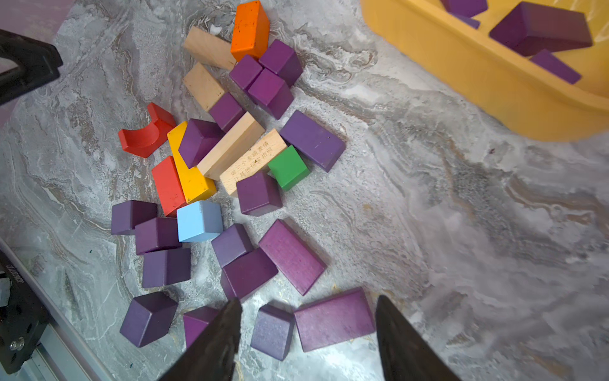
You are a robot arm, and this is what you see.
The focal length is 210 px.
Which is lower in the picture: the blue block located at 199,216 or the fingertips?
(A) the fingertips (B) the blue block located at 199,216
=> A
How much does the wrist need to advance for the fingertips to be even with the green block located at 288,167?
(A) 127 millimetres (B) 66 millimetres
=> A
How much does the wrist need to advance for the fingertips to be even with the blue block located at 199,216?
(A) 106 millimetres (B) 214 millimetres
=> A
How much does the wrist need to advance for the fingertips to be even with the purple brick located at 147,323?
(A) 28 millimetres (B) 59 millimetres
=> B
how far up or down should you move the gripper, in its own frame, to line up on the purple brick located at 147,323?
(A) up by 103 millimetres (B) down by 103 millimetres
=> B
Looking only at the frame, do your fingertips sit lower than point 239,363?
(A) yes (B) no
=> B
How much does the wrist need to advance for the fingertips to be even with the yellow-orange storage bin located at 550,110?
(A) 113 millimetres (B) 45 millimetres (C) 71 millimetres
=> C
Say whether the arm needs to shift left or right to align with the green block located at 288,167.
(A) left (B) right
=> A
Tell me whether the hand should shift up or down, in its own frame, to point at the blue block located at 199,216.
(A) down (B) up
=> A
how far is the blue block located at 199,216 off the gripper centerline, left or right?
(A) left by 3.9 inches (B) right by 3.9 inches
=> A
